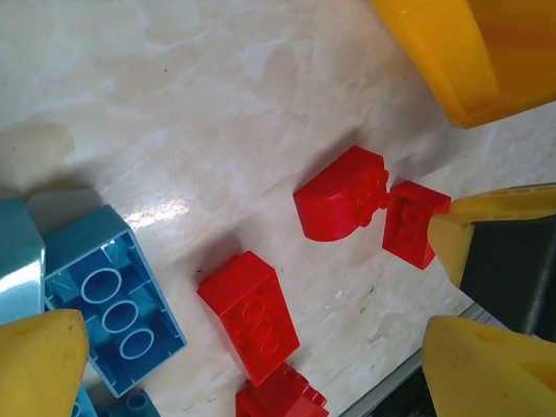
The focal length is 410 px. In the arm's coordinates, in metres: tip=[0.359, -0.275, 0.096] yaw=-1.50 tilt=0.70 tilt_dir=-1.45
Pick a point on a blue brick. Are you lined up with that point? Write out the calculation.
Blue brick: at (108, 311)
Spot straight below the gripper: (117, 209)
Offset right in the image ≈ -0.015 m
Offset up in the image ≈ -0.025 m
Image right, in the arm's axes = (cos(yaw), sin(yaw)) = (cos(-1.50), sin(-1.50)) = (0.071, -0.997)
Image up, in the arm's axes = (-sin(yaw), cos(yaw)) = (0.997, 0.071)
Move = offset right · image right + offset up · image up = -0.015 · (0.071, -0.997) + (-0.025) · (0.997, 0.071) = (-0.026, 0.013) m
New position = tip + move = (0.359, -0.275) + (-0.026, 0.013) = (0.333, -0.262) m
Length of the move = √((-0.026)² + 0.013²) = 0.029 m
Lined up (within 0.02 m)? 0.029 ≥ 0.02, so no
